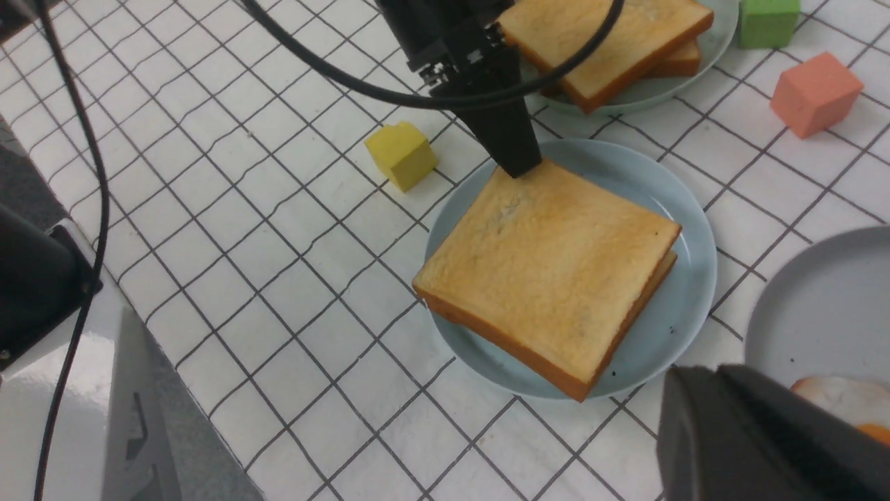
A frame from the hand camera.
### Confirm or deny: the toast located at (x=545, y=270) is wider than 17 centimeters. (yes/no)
No

